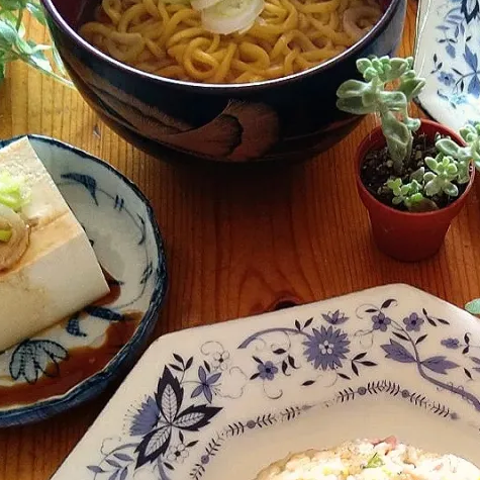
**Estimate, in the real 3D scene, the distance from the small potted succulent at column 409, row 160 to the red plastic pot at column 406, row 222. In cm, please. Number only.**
2.5

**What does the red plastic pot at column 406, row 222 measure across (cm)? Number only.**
3.6

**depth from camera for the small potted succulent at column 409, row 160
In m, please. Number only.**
0.481

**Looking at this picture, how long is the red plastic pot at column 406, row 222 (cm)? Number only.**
5.3

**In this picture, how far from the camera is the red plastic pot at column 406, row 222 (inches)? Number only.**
18.7

